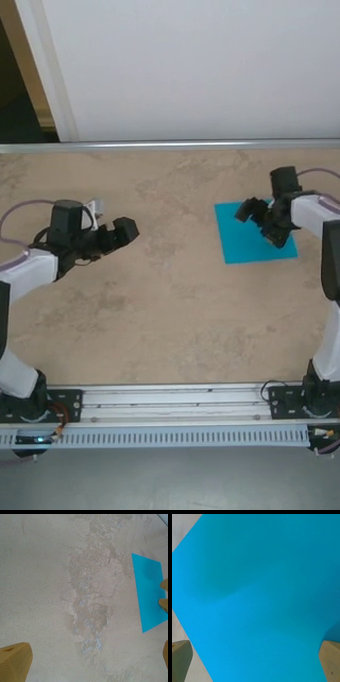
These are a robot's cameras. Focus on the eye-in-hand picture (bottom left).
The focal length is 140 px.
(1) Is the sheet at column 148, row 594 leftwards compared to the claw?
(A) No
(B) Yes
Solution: (A) No
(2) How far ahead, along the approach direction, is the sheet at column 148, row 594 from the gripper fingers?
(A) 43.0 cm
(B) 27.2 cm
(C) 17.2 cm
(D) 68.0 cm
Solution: (B) 27.2 cm
